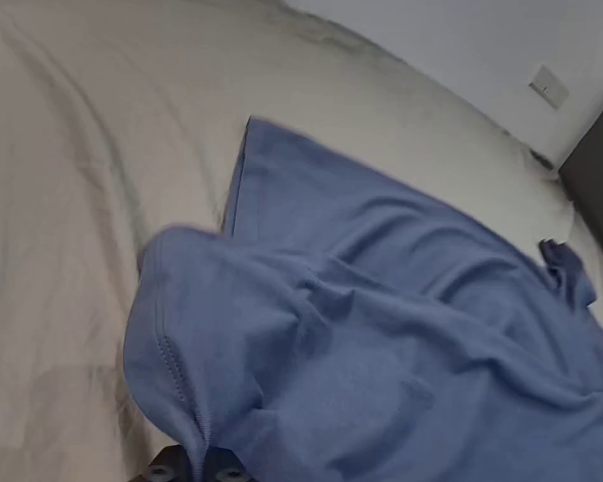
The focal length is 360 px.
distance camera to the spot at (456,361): 241 mm
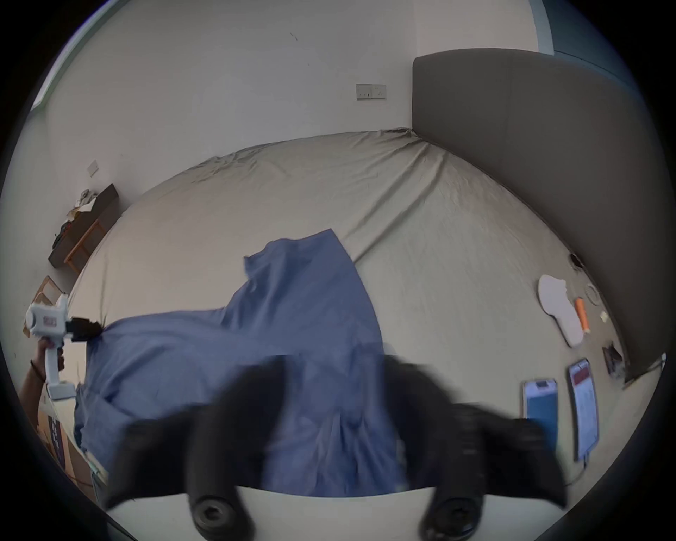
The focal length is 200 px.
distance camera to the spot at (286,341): 227 mm
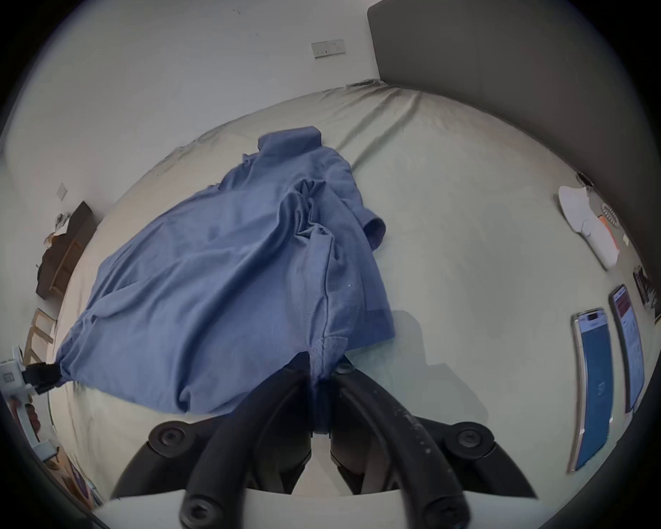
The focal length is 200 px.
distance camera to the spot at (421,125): 328 mm
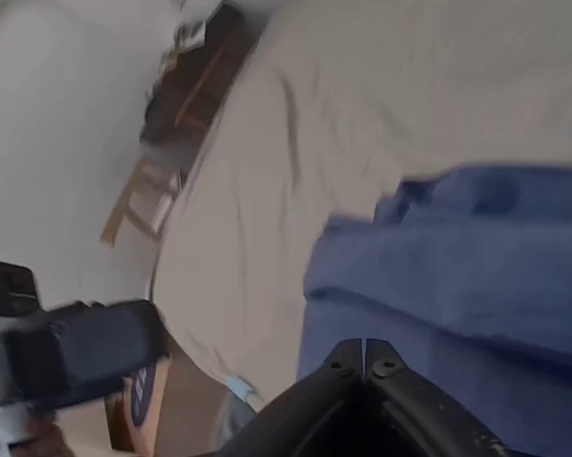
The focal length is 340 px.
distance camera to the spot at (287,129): 515 mm
